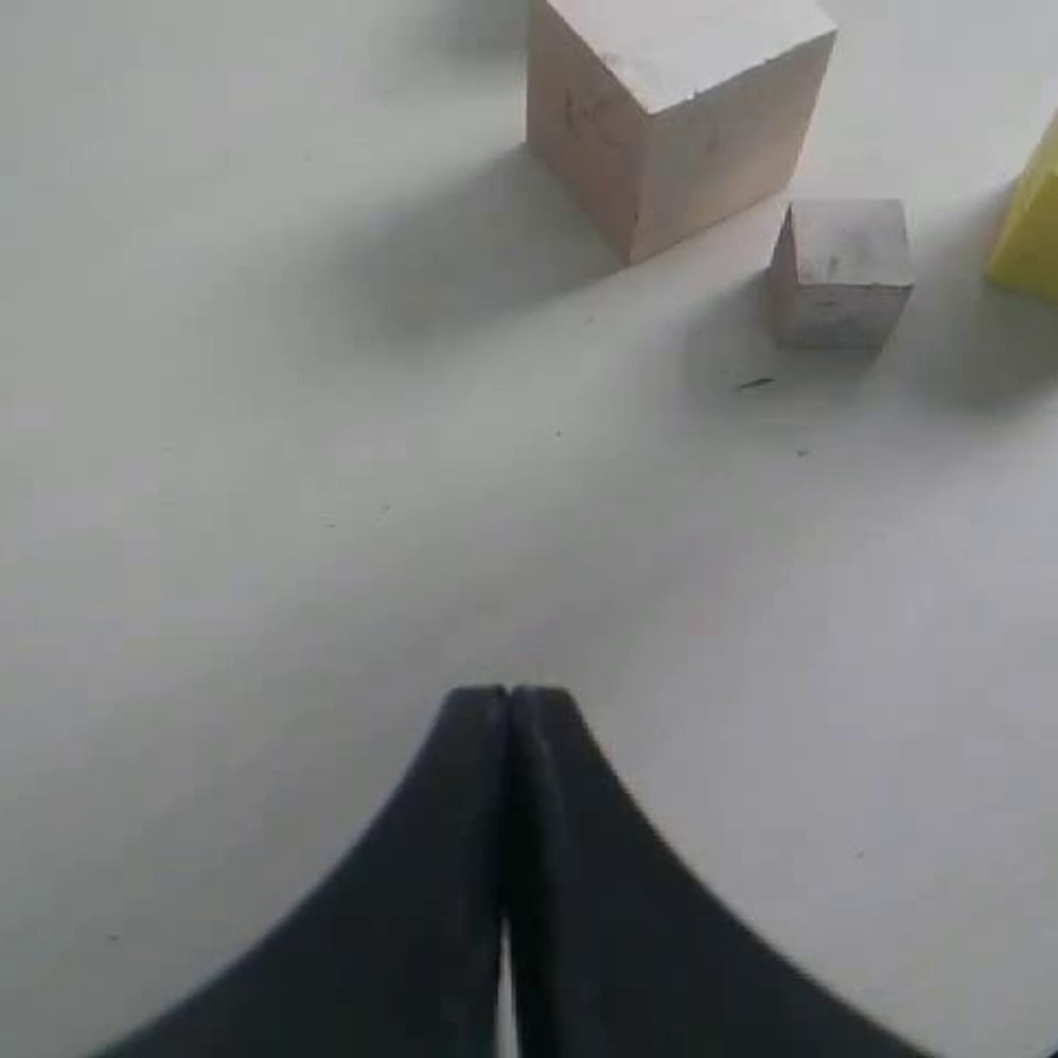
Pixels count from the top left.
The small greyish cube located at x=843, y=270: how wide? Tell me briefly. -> About 0.054 m across.
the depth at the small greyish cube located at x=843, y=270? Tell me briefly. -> Somewhere near 0.382 m.
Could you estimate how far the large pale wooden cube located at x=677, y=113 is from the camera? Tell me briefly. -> Around 0.368 m.
